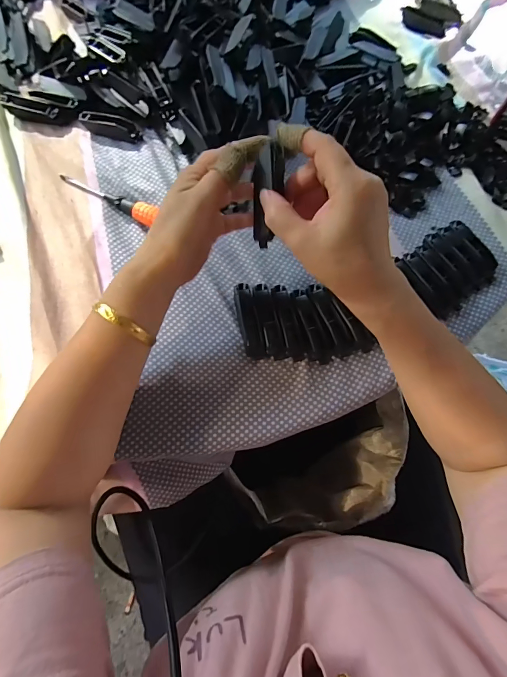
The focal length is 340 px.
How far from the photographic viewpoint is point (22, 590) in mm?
195

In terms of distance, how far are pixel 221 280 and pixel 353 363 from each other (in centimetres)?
15.5

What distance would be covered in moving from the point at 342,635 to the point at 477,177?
0.480 m

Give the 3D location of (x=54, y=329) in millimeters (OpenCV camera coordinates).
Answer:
(-188, -8, 324)

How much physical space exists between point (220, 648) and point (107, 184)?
429 mm

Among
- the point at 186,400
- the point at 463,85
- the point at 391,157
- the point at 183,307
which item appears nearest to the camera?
the point at 186,400

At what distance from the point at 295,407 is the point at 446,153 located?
1.202ft

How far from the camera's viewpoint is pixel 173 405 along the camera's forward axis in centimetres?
31.0

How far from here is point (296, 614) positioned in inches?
10.06

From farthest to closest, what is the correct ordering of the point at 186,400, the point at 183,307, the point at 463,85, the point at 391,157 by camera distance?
the point at 463,85
the point at 391,157
the point at 183,307
the point at 186,400

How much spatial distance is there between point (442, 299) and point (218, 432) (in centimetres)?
25.4

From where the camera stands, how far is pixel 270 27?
1.416ft

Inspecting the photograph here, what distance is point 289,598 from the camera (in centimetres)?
26.3

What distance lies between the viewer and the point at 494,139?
43.5 centimetres

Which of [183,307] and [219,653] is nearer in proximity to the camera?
[219,653]

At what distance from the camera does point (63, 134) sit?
1.353 ft

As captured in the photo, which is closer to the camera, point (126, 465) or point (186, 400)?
point (186, 400)

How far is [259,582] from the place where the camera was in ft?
0.928

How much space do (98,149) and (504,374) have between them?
116.8cm

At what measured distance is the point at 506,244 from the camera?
38.2cm

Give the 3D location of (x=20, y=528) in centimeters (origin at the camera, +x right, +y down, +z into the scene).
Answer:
(-15.5, 12.6, 22.9)

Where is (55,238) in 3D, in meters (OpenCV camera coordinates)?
(-0.208, -0.105, 0.359)

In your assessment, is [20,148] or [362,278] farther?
[20,148]
